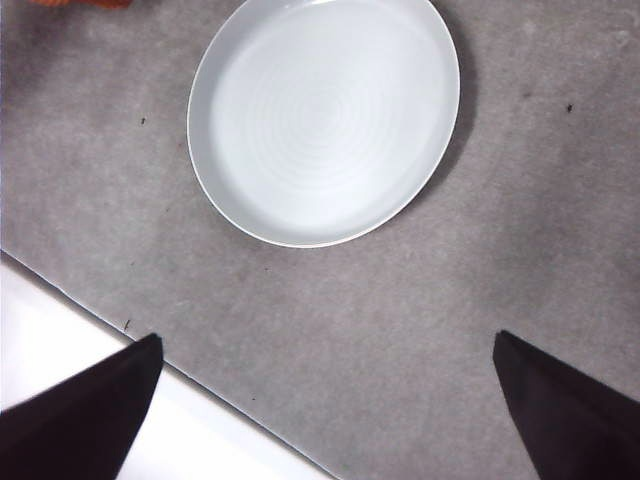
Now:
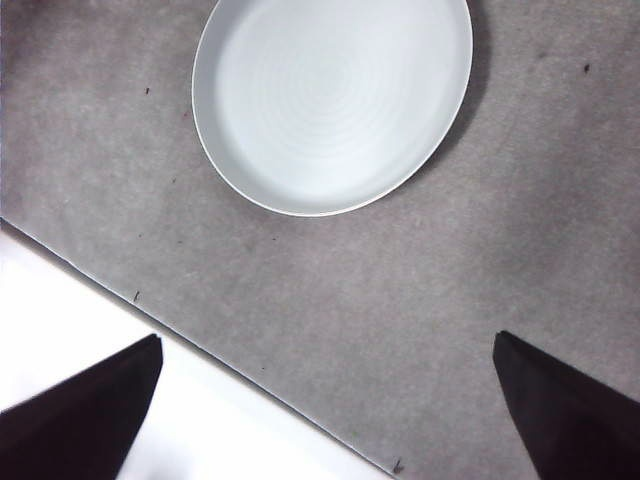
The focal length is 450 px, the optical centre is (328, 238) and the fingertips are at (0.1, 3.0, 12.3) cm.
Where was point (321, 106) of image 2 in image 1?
[313, 138]
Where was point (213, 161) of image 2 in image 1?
[207, 191]
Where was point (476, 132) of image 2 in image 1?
[464, 167]
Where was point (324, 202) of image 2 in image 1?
[316, 233]
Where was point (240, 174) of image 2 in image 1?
[233, 204]
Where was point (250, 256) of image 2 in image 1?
[242, 286]
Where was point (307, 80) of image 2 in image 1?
[301, 112]
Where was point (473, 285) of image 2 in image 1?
[463, 316]
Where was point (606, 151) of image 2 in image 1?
[589, 188]
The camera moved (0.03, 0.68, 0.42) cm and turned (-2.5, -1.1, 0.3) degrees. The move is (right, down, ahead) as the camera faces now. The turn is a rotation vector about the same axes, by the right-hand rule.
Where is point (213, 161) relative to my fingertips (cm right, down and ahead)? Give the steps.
In image 1: (207, 191)
Lens distortion: small
With the camera's turn undone = (207, 191) rotated by (2.5, 1.1, -0.3) degrees = (215, 172)
Parallax in y = 172 - 161 = 11 px
Pixels from centre = 172 - 238 = -66 px
Depth = (focal length * move down - pixels from centre * move ahead) / parallax = (450 * 0.68 - (-66) * 0.42) / 11 = (306 - (-27.72)) / 11 = 333.72 / 11 = 30.3 cm
Right of the camera = (x - centre x) * depth / focal length = (213 - 328) * 30.3 / 450 = -7.7 cm
Down from the camera = (y - centre y) * depth / focal length = (161 - 238) * 30.3 / 450 = -5.2 cm
From the fingertips = (right, down, depth) - fingertips = (-7.7, -5.2, 30.3) - (0.1, 3.0, 12.3) = (-7.8, -8.2, 18.0) cm
Between the fingers? no
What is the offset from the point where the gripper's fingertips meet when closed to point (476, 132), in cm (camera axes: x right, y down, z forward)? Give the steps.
In image 1: (464, 167)
Lens distortion: small
With the camera's turn undone = (464, 167) rotated by (2.5, 1.1, -0.3) degrees = (474, 145)
Parallax in y = 145 - 132 = 13 px
Pixels from centre = 145 - 238 = -93 px
Depth = (focal length * move down - pixels from centre * move ahead) / parallax = (450 * 0.68 - (-93) * 0.42) / 13 = (306 - (-39.06)) / 13 = 345.06 / 13 = 26.5 cm
Right of the camera = (x - centre x) * depth / focal length = (476 - 328) * 26.5 / 450 = 8.7 cm
Down from the camera = (y - centre y) * depth / focal length = (132 - 238) * 26.5 / 450 = -6.2 cm
From the fingertips = (right, down, depth) - fingertips = (8.7, -6.2, 26.5) - (0.1, 3.0, 12.3) = (8.6, -9.2, 14.2) cm
Between the fingers? no
